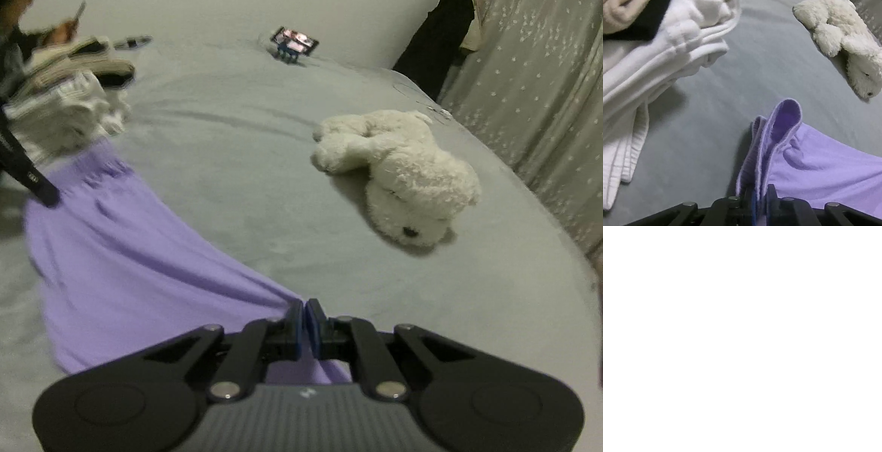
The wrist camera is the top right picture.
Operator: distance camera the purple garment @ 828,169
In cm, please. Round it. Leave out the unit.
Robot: 20
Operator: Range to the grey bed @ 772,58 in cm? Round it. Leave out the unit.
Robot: 27
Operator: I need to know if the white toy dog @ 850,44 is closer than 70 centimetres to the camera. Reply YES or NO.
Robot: YES.
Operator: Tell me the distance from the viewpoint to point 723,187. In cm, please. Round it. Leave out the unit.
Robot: 16
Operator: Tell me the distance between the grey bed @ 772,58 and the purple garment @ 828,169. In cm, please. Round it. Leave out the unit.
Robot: 16
